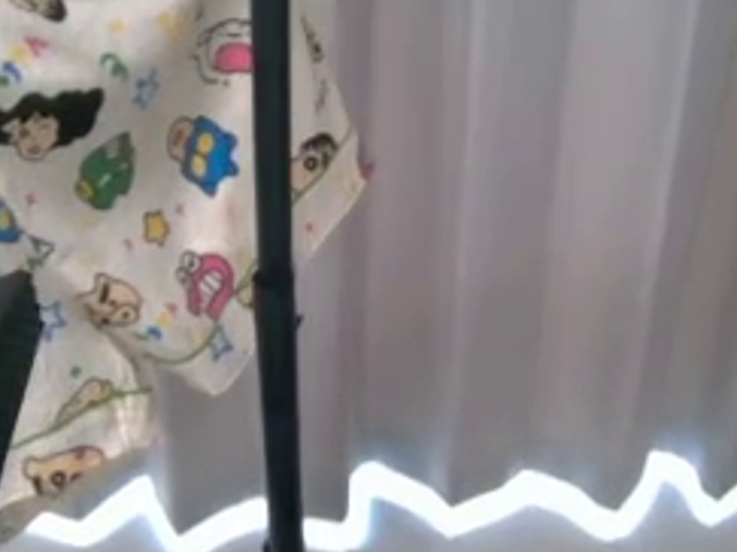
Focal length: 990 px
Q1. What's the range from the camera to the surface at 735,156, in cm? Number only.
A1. 125.4

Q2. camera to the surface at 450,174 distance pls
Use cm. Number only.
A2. 123.9

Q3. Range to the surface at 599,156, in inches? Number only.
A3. 48.8

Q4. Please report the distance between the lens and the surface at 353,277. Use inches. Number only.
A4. 52.1

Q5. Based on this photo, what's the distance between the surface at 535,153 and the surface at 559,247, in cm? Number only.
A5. 14.7

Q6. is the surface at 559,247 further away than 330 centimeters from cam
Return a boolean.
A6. False

